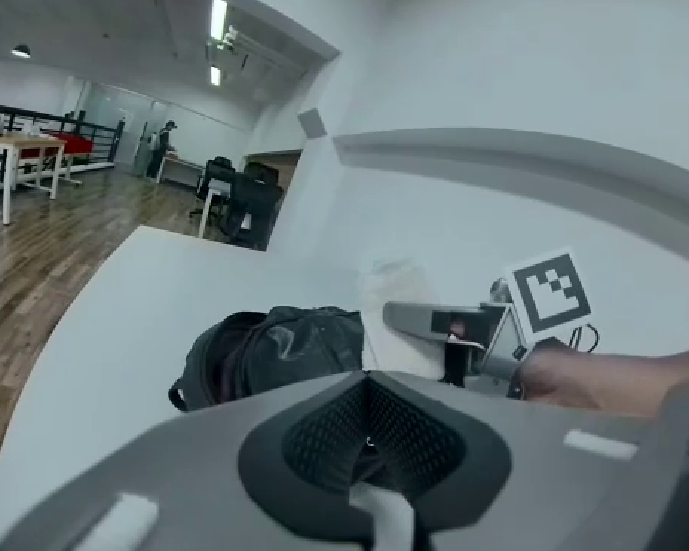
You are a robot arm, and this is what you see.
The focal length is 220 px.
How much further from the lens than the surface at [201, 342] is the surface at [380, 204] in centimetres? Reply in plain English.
91.8 centimeters more distance.
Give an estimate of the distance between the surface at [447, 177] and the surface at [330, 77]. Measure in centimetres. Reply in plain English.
Approximately 119.5 centimeters.
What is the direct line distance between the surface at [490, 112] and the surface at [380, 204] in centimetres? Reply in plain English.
Straight line: 70.4 centimeters.
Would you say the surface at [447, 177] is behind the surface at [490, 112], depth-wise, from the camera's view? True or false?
True.
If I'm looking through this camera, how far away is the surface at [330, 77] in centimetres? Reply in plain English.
The camera is 127.1 centimeters from the surface at [330, 77].
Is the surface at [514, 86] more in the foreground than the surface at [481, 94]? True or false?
True.
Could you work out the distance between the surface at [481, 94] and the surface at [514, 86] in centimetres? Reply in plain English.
It comes to 12.6 centimeters.
